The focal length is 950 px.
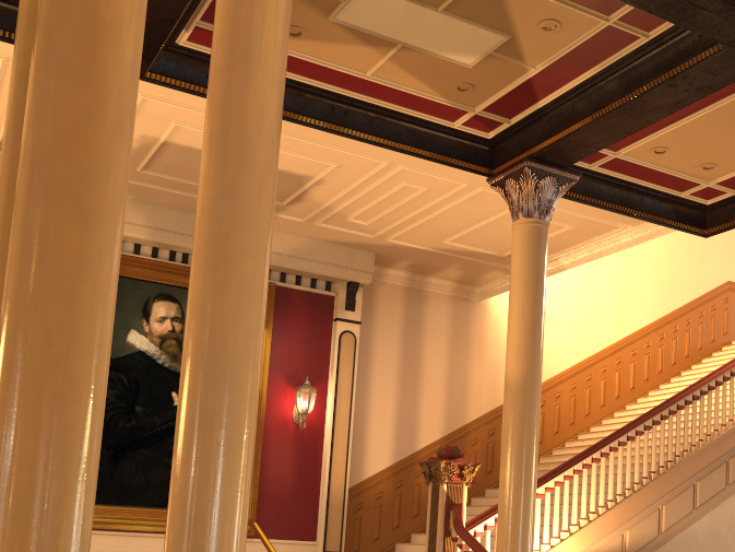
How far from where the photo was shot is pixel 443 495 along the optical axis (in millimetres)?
9541

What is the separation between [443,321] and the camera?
48.0 feet

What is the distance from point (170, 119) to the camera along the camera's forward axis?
9.92 m

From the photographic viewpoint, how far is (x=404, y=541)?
44.3 feet

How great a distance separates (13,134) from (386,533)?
1044 centimetres

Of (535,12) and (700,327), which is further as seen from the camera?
(700,327)

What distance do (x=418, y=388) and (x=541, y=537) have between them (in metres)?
3.84

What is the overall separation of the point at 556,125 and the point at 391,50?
172 centimetres

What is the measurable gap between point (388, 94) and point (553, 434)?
26.5 ft

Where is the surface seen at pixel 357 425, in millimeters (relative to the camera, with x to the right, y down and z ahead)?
(-116, 2157, 13587)

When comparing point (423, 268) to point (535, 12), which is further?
point (423, 268)

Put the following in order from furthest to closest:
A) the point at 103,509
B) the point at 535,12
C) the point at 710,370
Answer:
1. the point at 710,370
2. the point at 103,509
3. the point at 535,12

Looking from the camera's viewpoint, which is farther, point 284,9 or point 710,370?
point 710,370

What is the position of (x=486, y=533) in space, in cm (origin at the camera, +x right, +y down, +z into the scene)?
(130, 273, 979)

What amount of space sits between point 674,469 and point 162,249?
7088 millimetres

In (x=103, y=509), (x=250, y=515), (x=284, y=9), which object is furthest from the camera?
(x=250, y=515)

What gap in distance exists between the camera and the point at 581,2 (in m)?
7.23

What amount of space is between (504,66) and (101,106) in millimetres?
5418

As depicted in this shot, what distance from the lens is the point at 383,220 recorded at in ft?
40.4

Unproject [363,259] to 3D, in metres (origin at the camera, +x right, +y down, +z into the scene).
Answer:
(-0.06, -0.21, 13.50)

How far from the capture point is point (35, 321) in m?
3.04

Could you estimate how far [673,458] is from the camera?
12.0m

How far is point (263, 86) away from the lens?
178 inches
